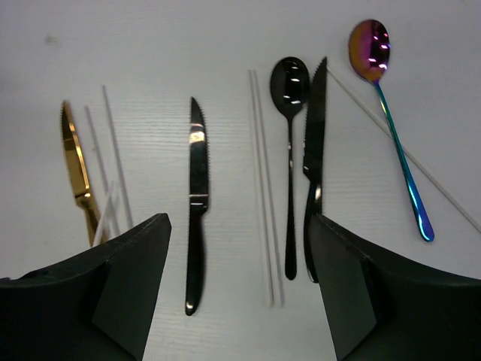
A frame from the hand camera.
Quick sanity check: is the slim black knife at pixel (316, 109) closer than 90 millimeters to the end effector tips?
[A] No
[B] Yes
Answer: [A] No
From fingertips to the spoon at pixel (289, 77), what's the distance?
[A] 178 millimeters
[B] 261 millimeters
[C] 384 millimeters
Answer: [A] 178 millimeters
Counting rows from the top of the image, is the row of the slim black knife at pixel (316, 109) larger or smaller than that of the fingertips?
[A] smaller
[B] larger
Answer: [A] smaller
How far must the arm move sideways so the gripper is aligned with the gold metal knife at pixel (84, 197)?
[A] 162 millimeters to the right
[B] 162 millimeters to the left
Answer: [B] 162 millimeters to the left
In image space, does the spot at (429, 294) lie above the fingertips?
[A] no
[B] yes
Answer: [A] no
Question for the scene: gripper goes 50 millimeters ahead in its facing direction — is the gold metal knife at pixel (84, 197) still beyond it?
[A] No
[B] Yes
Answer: [B] Yes
